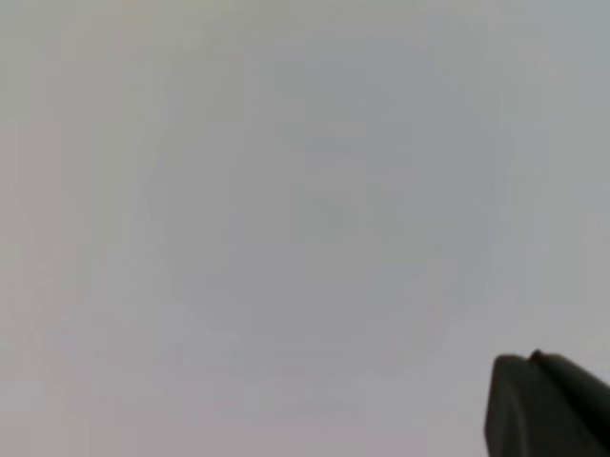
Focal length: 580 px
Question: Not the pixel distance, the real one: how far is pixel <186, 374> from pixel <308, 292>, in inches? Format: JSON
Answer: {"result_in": 4.0}

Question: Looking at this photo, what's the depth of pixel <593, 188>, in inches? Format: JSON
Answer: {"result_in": 13.7}

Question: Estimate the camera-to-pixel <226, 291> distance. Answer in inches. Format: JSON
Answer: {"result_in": 14.8}

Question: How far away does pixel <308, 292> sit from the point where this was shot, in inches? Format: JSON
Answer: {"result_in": 14.7}

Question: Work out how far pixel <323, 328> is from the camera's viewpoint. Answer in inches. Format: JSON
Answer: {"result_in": 15.0}

